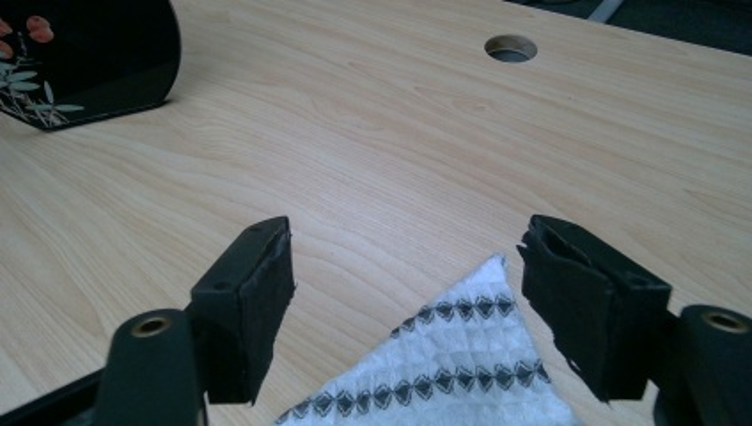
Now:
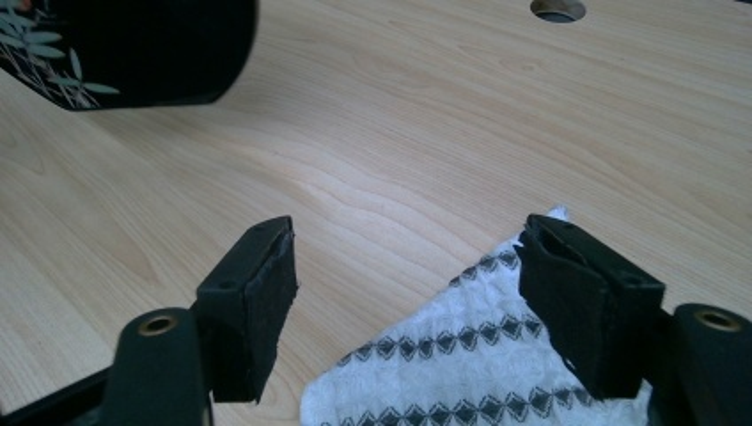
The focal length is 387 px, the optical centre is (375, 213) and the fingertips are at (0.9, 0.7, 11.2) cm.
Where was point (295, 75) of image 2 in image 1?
[254, 119]
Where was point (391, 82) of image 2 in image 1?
[346, 125]
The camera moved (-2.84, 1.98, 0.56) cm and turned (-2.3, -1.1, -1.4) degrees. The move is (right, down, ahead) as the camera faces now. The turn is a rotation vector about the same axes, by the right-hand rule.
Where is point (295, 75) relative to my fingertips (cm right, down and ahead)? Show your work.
Match in image 1: (254, 119)
Lens distortion: small
Corrected for the turn = (254, 119) rotated by (2.3, 1.1, 1.4) degrees = (263, 100)
Parallax in x = 263 - 295 = -32 px
Pixels from centre = 263 - 375 = -112 px
Depth = (focal length * move right - pixels from centre * move ahead) / parallax = (387 * (-2.84) - (-112) * 0.56) / (-32) = (-1099.08 - (-62.72)) / (-32) = -1036.36 / (-32) = 32.4 cm
Right of the camera = (x - centre x) * depth / focal length = (295 - 375) * 32.4 / 387 = -6.7 cm
Down from the camera = (y - centre y) * depth / focal length = (75 - 213) * 32.4 / 387 = -11.6 cm
Offset = (right, down, depth) - fingertips = (-6.7, -11.6, 32.4) - (0.9, 0.7, 11.2) = (-7.6, -12.3, 21.2) cm
Between the fingers? no
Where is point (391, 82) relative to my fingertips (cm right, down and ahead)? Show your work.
Match in image 1: (346, 125)
Lens distortion: small
Corrected for the turn = (346, 125) rotated by (2.3, 1.1, 1.4) degrees = (356, 108)
Parallax in x = 356 - 391 = -35 px
Pixels from centre = 356 - 375 = -19 px
Depth = (focal length * move right - pixels from centre * move ahead) / parallax = (387 * (-2.84) - (-19) * 0.56) / (-35) = (-1099.08 - (-10.64)) / (-35) = -1088.44 / (-35) = 31.1 cm
Right of the camera = (x - centre x) * depth / focal length = (391 - 375) * 31.1 / 387 = 1.3 cm
Down from the camera = (y - centre y) * depth / focal length = (82 - 213) * 31.1 / 387 = -10.5 cm
Offset = (right, down, depth) - fingertips = (1.3, -10.5, 31.1) - (0.9, 0.7, 11.2) = (0.4, -11.2, 19.9) cm
Between the fingers? no
